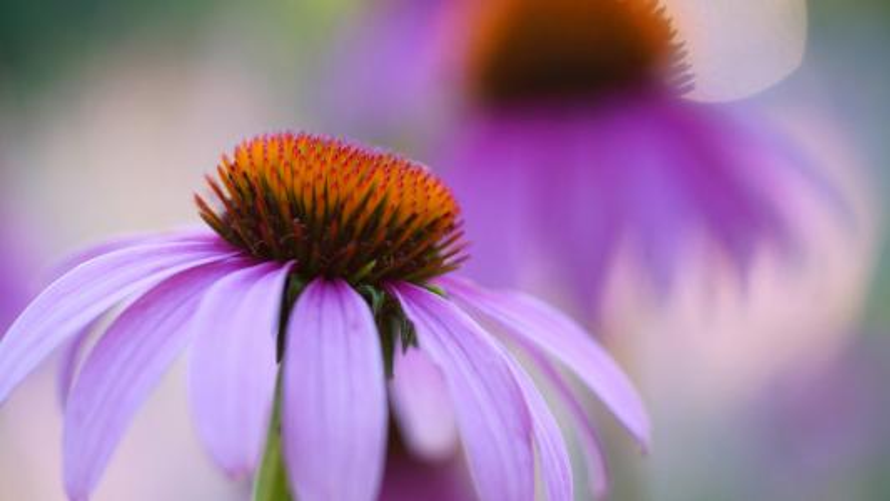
The actual length of the disc floret at (336, 211) is close to 0.035 m.
Taking depth into account, the drooping petal at (236, 364) and the disc floret at (336, 211) are 0.048 m apart.
The width of the drooping petal at (236, 364) is 0.009 m.
